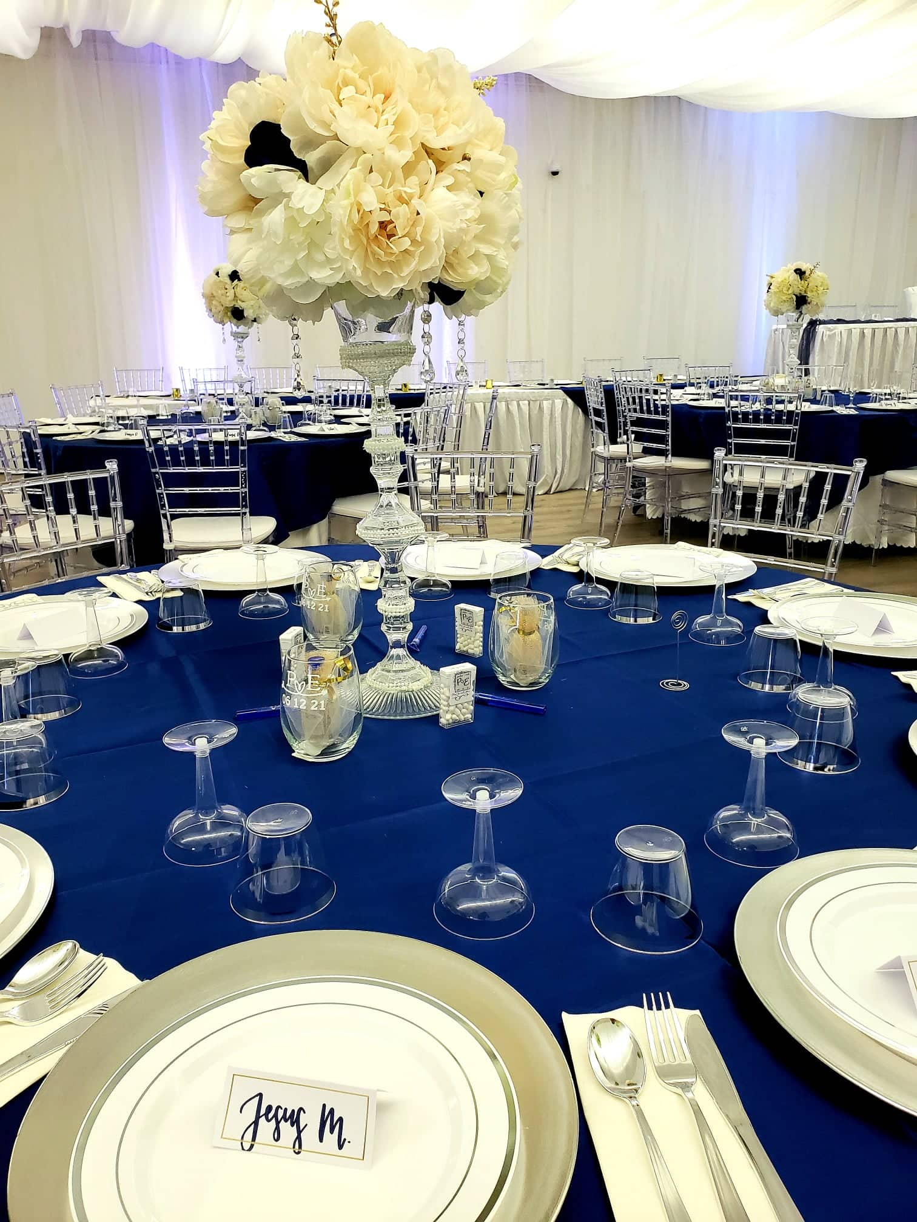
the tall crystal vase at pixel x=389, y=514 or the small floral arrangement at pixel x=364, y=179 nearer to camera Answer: The small floral arrangement
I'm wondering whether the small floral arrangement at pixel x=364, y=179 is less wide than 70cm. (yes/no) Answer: Yes
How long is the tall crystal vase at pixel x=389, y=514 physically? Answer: 46.7cm
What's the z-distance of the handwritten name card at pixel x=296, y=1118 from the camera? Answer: 67.0cm
